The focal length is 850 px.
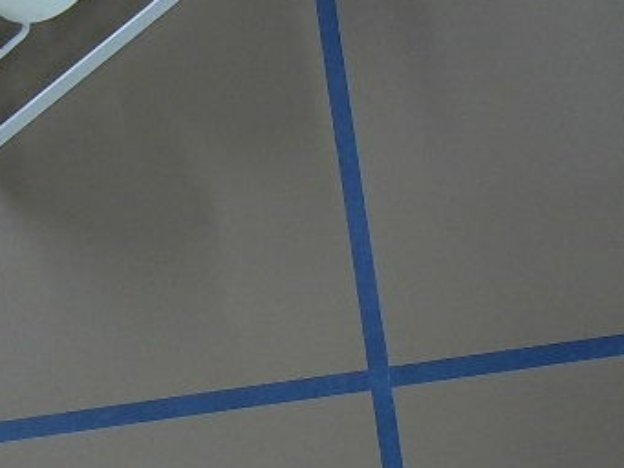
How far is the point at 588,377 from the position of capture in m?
0.398

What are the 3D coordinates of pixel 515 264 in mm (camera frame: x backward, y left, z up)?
(-408, -98, -15)

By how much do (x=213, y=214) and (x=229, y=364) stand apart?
0.074 metres

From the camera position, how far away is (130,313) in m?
0.417

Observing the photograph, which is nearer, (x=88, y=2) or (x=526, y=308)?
(x=526, y=308)

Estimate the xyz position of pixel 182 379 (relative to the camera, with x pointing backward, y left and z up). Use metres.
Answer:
(-0.411, 0.063, -0.070)

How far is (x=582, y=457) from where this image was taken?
0.393 m

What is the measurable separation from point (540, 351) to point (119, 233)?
0.213m

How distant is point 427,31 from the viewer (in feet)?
1.400

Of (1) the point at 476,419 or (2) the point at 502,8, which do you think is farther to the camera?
(2) the point at 502,8

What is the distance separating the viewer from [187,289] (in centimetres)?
41.7

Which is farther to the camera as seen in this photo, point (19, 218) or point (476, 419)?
point (19, 218)

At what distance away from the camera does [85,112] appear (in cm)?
43.3

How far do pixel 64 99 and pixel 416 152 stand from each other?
0.580ft

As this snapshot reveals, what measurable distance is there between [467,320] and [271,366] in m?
0.097

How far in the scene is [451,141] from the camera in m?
0.418

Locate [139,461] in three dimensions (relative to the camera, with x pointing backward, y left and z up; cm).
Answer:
(-40.7, 8.3, -11.0)

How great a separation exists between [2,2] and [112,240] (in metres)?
0.125

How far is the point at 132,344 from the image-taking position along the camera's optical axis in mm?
415

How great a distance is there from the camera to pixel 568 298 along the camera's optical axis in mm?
404

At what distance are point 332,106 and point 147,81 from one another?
0.305ft
